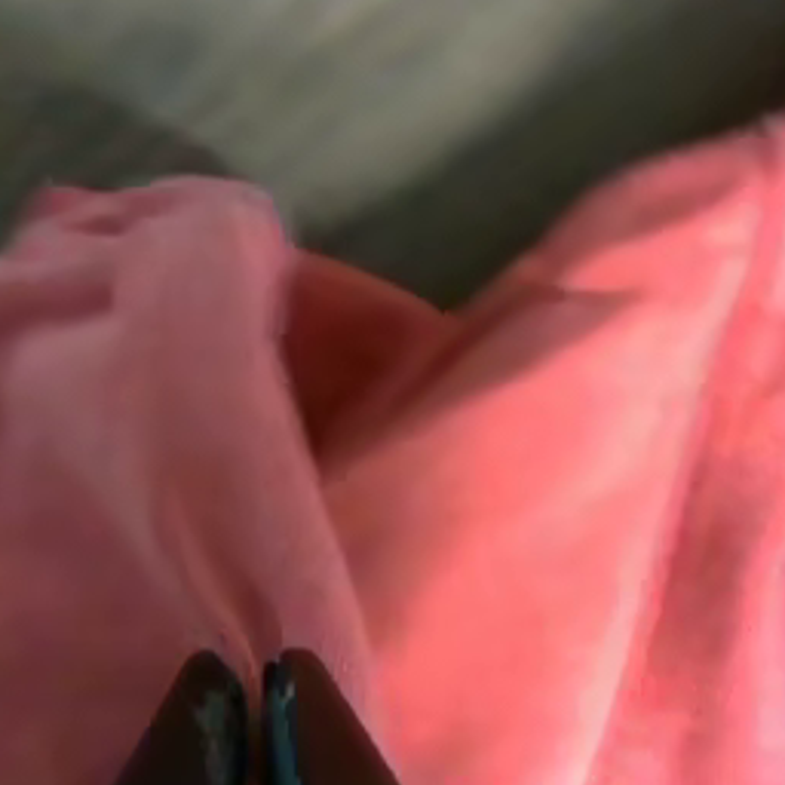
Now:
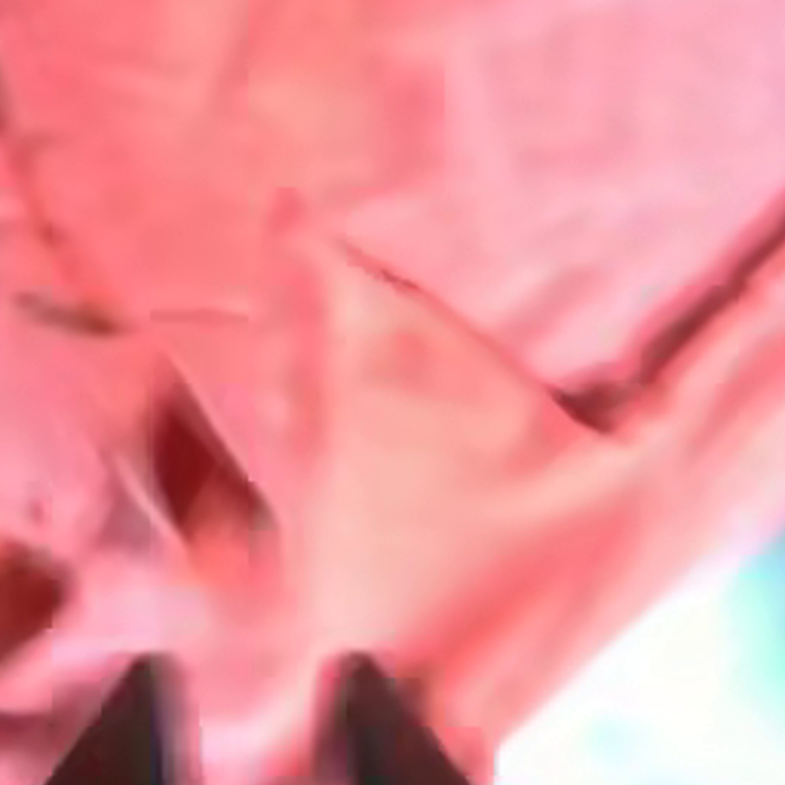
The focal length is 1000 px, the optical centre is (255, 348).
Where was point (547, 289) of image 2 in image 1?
out of view
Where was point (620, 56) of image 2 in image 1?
out of view
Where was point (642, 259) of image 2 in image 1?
out of view
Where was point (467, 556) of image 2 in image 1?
out of view
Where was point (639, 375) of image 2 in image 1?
out of view
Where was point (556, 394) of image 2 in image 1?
out of view
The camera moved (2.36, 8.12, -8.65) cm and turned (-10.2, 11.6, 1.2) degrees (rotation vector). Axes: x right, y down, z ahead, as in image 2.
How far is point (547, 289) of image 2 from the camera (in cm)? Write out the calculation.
Same point in image 1: out of view, so can't triangulate
Depth by eye ≈ 27.1 cm
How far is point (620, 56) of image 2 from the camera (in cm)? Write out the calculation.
Same point in image 1: out of view, so can't triangulate
Depth by eye ≈ 26.4 cm
